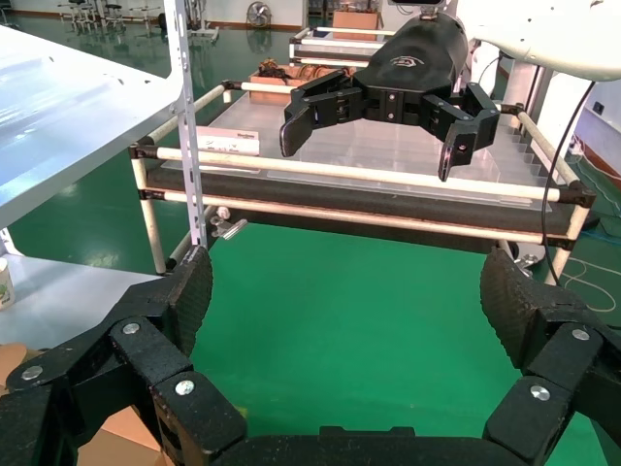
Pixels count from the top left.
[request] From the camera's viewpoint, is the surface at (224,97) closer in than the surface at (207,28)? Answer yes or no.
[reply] yes
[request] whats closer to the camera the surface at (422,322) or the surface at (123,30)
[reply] surface at (422,322)
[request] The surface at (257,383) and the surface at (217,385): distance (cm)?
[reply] 4.9
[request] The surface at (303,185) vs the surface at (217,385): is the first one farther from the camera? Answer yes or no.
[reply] yes
